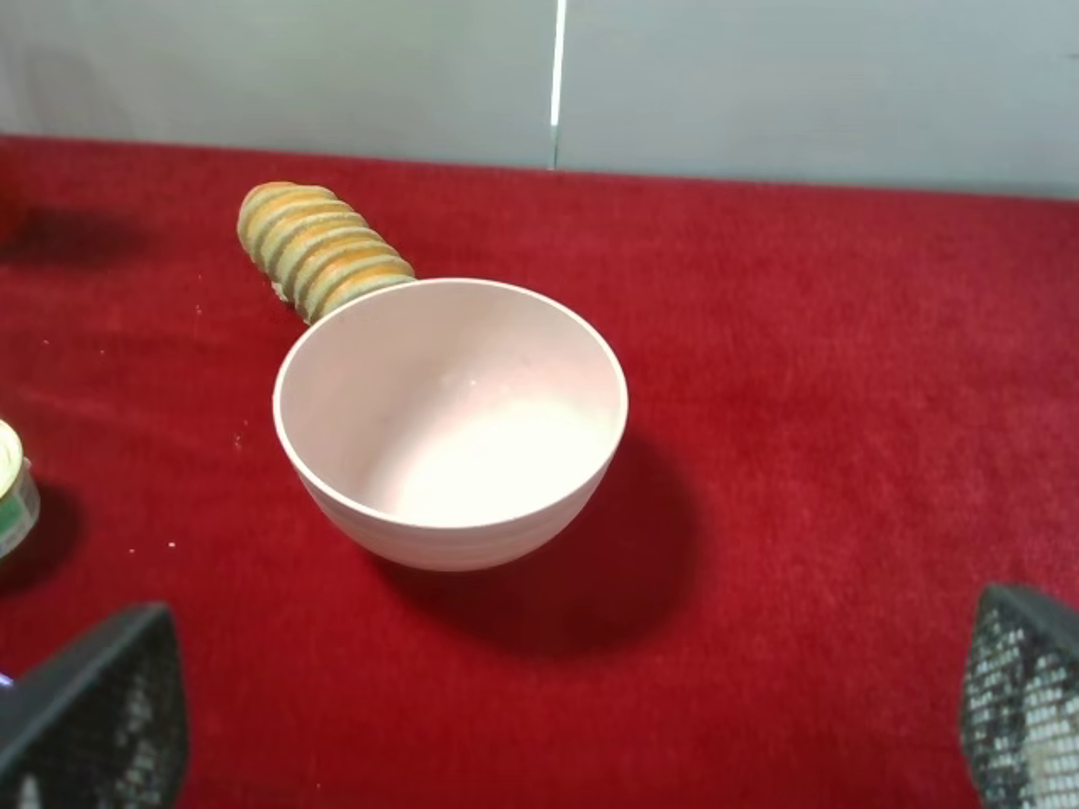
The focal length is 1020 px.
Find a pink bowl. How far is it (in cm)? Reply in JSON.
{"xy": [450, 412], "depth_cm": 49.7}
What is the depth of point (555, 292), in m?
0.583
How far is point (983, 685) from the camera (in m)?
0.107
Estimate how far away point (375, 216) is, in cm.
62.3
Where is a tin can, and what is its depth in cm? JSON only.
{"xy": [21, 501], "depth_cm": 43.8}
